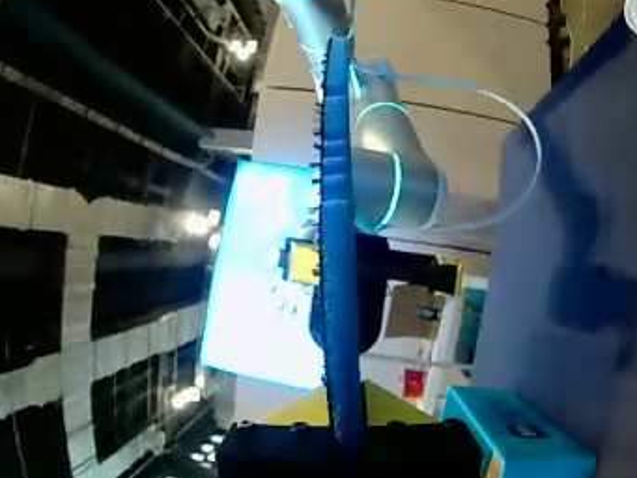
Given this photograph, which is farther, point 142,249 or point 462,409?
point 142,249

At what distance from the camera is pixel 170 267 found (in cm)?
603.0

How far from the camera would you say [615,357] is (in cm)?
38.1

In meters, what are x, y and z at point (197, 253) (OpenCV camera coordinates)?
(-2.094, 0.244, 6.588)

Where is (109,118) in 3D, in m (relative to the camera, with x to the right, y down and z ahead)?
(-2.652, -1.478, 4.301)

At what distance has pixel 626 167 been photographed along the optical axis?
16.15 inches

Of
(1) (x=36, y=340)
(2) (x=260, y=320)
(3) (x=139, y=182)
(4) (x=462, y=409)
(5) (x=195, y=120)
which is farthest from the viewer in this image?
(5) (x=195, y=120)

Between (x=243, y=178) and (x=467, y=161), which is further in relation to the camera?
(x=467, y=161)

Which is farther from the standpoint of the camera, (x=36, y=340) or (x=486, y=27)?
(x=36, y=340)

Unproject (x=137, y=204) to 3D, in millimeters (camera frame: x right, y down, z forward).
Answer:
(-2556, -470, 5138)

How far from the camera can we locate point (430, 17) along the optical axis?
212.9cm

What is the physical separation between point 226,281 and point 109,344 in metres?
4.202

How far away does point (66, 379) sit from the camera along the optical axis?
418.6 centimetres

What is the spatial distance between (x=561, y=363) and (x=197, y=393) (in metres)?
7.815

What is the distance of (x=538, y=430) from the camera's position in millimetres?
464

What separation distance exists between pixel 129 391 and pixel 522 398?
6.232 metres

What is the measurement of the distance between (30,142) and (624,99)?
15.367ft

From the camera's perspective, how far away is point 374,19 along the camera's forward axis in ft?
7.132

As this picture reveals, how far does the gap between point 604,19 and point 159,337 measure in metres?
6.743

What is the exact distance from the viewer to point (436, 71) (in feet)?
7.015

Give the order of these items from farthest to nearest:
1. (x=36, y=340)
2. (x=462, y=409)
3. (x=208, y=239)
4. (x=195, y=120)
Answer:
(x=208, y=239)
(x=195, y=120)
(x=36, y=340)
(x=462, y=409)

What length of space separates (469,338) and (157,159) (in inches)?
193.40

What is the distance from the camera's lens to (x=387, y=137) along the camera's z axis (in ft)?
1.832
